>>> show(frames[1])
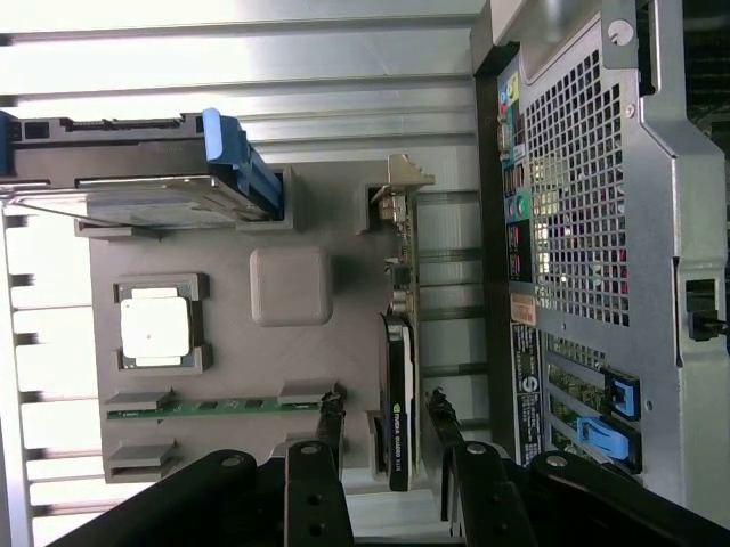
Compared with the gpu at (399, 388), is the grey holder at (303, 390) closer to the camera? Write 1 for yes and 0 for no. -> 0
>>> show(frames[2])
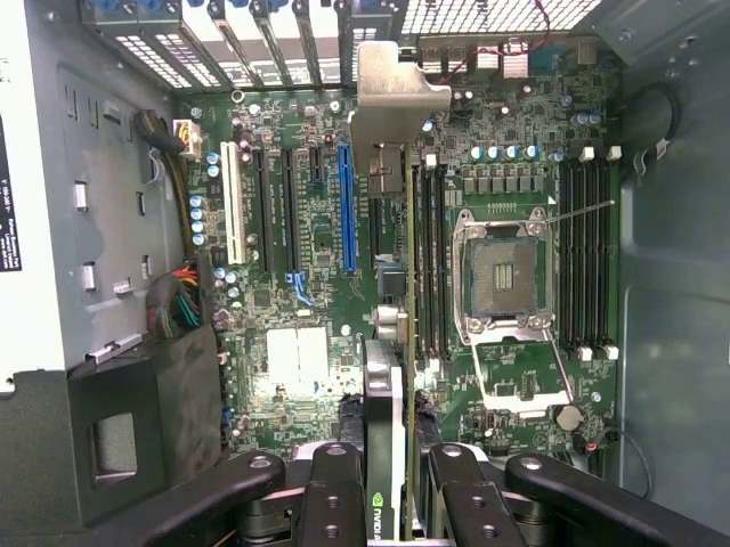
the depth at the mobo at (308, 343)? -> Estimated at 33.9 centimeters.
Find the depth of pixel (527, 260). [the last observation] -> That's 33.9 centimeters.
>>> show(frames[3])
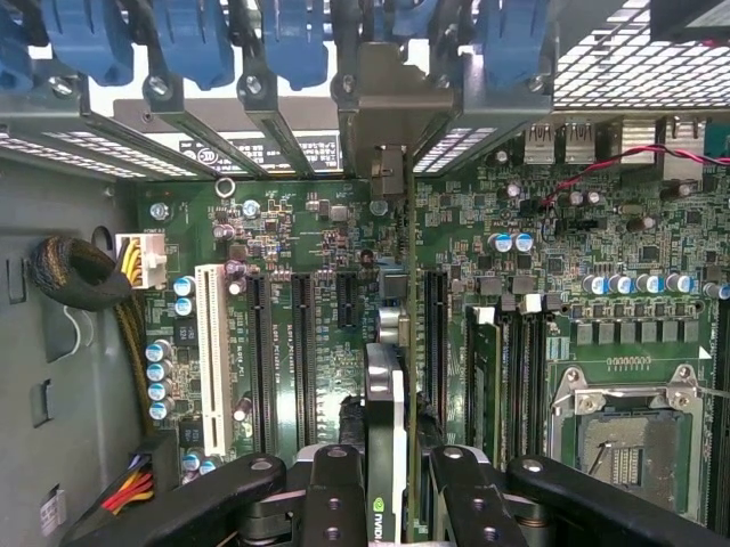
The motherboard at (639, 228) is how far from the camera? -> 20.8 centimeters.
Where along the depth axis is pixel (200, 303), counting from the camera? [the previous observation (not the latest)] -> 31.3 centimeters, roughly.
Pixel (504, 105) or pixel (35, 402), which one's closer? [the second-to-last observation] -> Looks like pixel (35, 402).
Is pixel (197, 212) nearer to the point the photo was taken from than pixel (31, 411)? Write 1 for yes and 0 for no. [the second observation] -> 0
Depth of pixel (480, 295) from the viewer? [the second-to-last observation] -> The camera is 34.0 centimeters from pixel (480, 295).
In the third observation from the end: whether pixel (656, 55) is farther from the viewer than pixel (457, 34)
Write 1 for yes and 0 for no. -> 0
